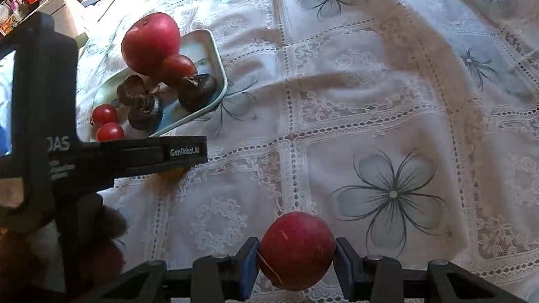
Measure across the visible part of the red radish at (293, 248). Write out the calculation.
Real size: about 3.2 cm
Endpoints: (267, 230), (325, 272)
Size in pixels = sqrt((325 - 267)^2 + (272 - 230)^2) = 72 px
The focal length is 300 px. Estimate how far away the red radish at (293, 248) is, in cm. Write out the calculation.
Distance = focal length * real size / size in pixels = 300 * 3.2 / 72 = 13.3 cm
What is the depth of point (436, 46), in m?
0.22
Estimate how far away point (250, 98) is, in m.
0.26
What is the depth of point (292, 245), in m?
0.12
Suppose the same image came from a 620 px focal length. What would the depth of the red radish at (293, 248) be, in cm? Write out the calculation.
Distance = focal length * real size / size in pixels = 620 * 3.2 / 72 = 27.6 cm
